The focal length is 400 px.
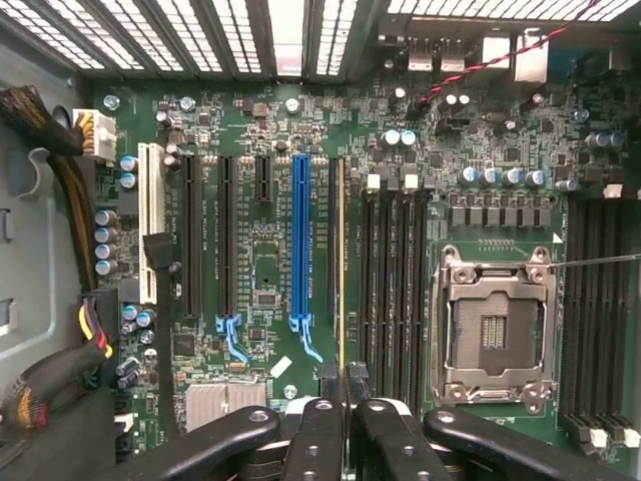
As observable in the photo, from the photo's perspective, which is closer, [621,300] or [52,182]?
[52,182]

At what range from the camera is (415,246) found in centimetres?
22.7

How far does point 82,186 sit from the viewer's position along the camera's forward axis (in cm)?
20.2

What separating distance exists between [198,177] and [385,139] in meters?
0.10

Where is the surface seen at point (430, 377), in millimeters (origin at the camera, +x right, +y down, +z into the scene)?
(66, 79, 234)

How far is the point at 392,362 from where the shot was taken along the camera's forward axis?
9.10 inches

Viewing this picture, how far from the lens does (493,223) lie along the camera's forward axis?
0.742 feet

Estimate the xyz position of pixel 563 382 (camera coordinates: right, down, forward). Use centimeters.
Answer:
(14.8, 8.3, 23.7)

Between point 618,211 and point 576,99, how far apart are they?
0.07 m

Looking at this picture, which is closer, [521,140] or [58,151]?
[58,151]

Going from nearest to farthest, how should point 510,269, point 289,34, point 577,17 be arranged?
point 289,34
point 577,17
point 510,269

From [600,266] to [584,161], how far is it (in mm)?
63

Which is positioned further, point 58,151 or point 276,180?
point 276,180

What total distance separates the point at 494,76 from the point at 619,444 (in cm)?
23.8

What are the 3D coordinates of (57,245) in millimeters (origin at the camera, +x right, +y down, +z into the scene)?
(-133, 0, 199)

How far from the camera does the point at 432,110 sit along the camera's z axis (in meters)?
0.23

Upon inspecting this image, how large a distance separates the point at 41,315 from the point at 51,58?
123mm

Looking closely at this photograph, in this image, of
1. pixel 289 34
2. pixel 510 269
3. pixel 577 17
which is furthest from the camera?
pixel 510 269

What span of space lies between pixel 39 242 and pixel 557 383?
29.7 cm

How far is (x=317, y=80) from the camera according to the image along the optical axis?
0.22 meters

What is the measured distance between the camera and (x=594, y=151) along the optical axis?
0.766 ft

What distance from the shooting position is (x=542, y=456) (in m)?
0.08

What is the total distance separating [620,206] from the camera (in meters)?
0.23
